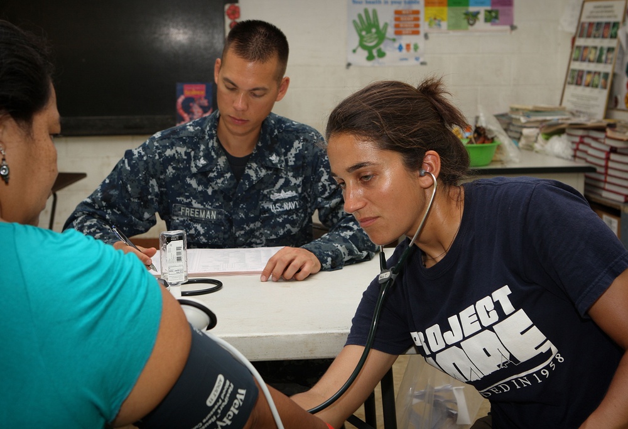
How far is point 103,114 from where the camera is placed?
11.5 feet

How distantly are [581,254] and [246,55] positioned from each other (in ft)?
4.44

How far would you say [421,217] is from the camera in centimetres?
122

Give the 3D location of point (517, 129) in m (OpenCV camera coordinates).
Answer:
(1.22, -0.51, 3.65)

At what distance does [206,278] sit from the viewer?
1615 mm

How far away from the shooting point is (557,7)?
3.74 meters

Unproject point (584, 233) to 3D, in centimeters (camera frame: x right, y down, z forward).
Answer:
(45, 3, 102)

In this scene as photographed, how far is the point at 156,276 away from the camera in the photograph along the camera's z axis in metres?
1.58

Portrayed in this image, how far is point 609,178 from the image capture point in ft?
9.92

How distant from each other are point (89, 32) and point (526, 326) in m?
3.07

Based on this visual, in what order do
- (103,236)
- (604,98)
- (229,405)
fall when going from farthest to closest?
(604,98) > (103,236) > (229,405)

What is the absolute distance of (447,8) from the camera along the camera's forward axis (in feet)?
11.9

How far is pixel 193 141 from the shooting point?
2.09 metres

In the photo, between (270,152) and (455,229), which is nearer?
(455,229)

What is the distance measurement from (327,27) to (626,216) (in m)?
1.91

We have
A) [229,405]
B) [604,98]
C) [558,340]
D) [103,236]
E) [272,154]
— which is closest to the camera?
[229,405]

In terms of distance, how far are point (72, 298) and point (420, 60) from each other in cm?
331

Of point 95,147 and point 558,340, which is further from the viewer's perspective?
point 95,147

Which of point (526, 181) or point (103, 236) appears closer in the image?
point (526, 181)

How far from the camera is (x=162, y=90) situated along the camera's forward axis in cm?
351

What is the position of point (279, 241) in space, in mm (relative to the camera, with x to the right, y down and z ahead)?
(-119, 94, 2133)

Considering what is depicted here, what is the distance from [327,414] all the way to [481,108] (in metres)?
2.84

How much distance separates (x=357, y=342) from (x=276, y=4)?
274cm
